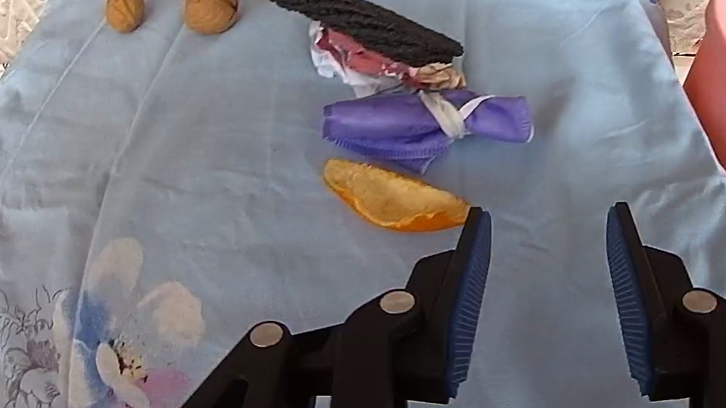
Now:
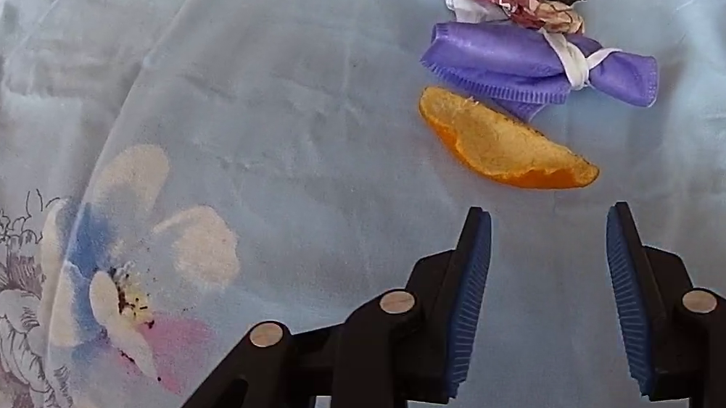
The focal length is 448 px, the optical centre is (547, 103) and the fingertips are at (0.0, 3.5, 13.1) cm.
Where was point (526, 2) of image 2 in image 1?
[407, 69]
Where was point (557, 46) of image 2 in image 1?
[431, 105]
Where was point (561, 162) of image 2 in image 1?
[444, 206]
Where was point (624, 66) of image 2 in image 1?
[495, 110]
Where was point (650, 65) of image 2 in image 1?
[521, 105]
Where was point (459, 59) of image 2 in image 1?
[349, 132]
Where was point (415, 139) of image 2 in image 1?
[328, 204]
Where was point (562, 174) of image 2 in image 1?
[440, 216]
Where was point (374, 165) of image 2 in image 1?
[298, 230]
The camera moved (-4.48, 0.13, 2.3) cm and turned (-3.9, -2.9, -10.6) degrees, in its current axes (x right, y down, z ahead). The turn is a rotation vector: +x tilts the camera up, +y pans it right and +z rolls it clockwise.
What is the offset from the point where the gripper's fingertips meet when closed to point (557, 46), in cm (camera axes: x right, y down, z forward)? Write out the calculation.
In image 1: (431, 105)
Lens distortion: small
Corrected for the turn = (431, 105) rotated by (3.9, 2.9, 10.6) degrees = (459, 56)
Shift in x = 459 - 557 = -98 px
Pixels from centre = 459 - 547 = -88 px
Depth = (focal length * move right - pixels from centre * move ahead) / shift = (448 * (-4.48) - (-88) * 2.3) / (-98) = (-2007.04 - (-202.4)) / (-98) = -1804.64 / (-98) = 18.4 cm
Right of the camera = (x - centre x) * depth / focal length = (557 - 547) * 18.4 / 448 = 0.4 cm
Down from the camera = (y - centre y) * depth / focal length = (46 - 103) * 18.4 / 448 = -2.3 cm
Offset = (right, down, depth) - fingertips = (0.4, -2.3, 18.4) - (0.0, 3.5, 13.1) = (0.4, -5.8, 5.3) cm
Is that point where the fingertips would close? no
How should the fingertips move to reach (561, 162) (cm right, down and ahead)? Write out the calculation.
In image 1: (444, 206)
Lens distortion: small
Corrected for the turn = (444, 206) rotated by (3.9, 2.9, 10.6) degrees = (455, 155)
Shift in x = 455 - 561 = -106 px
Pixels from centre = 455 - 547 = -92 px
Depth = (focal length * move right - pixels from centre * move ahead) / shift = (448 * (-4.48) - (-92) * 2.3) / (-106) = (-2007.04 - (-211.6)) / (-106) = -1795.44 / (-106) = 16.9 cm
Right of the camera = (x - centre x) * depth / focal length = (561 - 547) * 16.9 / 448 = 0.5 cm
Down from the camera = (y - centre y) * depth / focal length = (162 - 103) * 16.9 / 448 = 2.2 cm
Offset = (right, down, depth) - fingertips = (0.5, 2.2, 16.9) - (0.0, 3.5, 13.1) = (0.5, -1.3, 3.8) cm
Is that point where the fingertips would close? no
